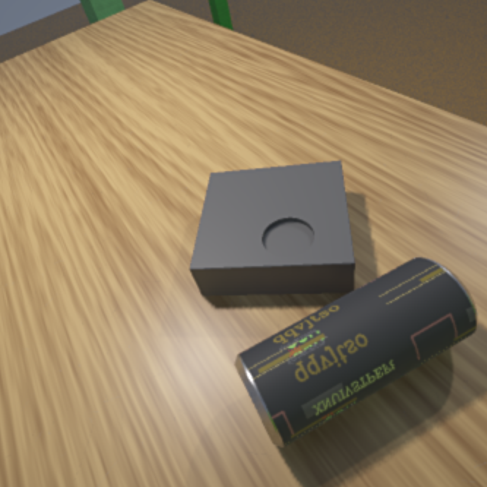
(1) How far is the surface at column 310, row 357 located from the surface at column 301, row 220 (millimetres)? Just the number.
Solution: 115
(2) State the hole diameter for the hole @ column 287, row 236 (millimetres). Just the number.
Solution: 38
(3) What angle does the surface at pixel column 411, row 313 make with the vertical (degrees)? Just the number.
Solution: 67
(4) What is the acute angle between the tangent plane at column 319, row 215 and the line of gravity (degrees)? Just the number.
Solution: 90
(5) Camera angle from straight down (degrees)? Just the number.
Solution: 41
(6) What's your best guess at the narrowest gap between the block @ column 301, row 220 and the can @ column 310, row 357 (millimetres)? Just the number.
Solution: 15
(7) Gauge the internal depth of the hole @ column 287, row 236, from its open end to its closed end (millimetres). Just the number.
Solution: 5
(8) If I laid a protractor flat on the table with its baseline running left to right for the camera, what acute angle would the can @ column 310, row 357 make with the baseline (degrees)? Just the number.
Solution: 26
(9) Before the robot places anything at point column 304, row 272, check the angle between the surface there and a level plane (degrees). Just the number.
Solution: 89
